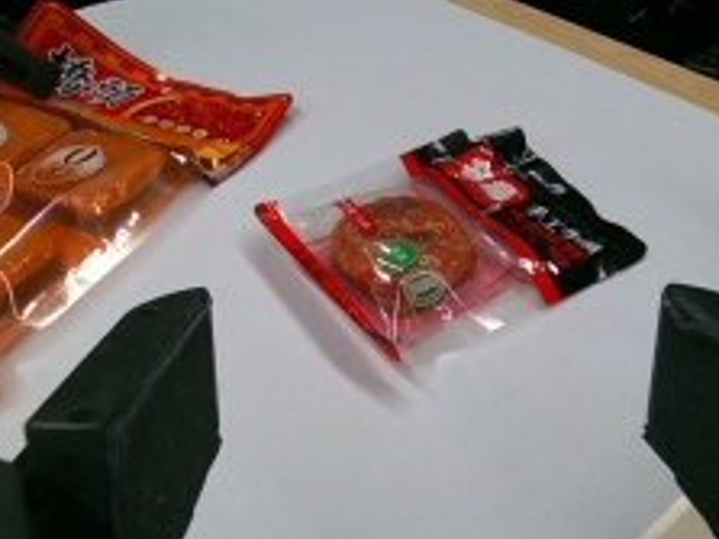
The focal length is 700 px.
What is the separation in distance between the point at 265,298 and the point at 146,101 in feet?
0.608

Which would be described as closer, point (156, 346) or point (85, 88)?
point (156, 346)

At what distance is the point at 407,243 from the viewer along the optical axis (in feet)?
0.989

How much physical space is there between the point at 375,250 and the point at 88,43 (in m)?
0.273

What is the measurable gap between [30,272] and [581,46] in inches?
15.91

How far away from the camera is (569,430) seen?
255mm

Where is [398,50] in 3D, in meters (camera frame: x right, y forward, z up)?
(0.027, 0.483, 0.150)

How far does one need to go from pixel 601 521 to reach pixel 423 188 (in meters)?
0.172

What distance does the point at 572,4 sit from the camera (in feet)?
5.254

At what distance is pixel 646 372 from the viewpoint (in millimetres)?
273

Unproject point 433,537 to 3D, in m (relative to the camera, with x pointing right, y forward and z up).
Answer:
(0.024, 0.226, -0.087)

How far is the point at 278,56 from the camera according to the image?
479 mm

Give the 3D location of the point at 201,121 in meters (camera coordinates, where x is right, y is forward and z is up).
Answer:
(-0.091, 0.409, 0.086)

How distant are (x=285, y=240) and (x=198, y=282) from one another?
4.4cm

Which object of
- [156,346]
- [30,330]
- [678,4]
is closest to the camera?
[156,346]

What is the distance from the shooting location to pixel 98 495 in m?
0.066

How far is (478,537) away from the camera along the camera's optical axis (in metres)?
0.226

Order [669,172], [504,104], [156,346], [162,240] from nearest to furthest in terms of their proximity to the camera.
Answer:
1. [156,346]
2. [162,240]
3. [669,172]
4. [504,104]

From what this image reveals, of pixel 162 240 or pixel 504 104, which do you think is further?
pixel 504 104

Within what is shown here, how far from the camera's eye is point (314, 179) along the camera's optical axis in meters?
0.375

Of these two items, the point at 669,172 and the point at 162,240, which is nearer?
the point at 162,240

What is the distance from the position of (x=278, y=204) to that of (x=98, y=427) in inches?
10.99

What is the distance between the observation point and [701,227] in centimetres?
33.7
